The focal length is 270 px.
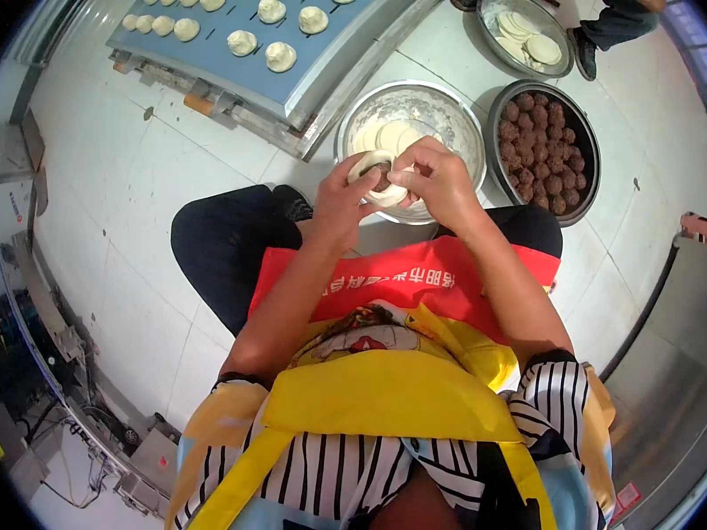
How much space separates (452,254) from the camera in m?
0.454

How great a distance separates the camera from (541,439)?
0.511 feet

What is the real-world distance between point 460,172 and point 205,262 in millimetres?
368

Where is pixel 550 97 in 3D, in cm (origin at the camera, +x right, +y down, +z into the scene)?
(59.4, -50.8, 53.5)

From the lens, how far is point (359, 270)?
44.3cm

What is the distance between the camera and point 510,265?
0.887 ft

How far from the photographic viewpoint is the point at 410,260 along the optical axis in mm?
475

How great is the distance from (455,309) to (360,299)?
0.182 meters

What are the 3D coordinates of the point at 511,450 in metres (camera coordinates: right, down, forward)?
(0.131, 0.157, 0.157)

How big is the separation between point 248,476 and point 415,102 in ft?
2.741

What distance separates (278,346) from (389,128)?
2.021ft

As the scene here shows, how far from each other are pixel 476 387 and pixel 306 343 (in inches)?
10.92

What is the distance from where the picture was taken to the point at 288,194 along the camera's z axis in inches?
29.96

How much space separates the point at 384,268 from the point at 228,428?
341 millimetres

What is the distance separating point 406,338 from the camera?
38.2 centimetres

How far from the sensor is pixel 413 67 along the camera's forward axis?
2.128 ft

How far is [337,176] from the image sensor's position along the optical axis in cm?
31.6

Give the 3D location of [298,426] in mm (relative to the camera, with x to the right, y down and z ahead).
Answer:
(-45, 129, 186)
